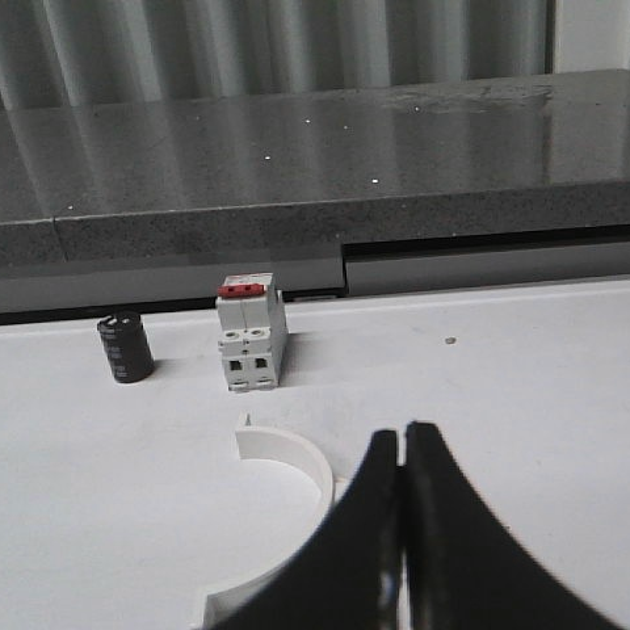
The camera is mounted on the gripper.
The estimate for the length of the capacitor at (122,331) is 5.3 centimetres.
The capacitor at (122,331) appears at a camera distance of 47.2 centimetres.
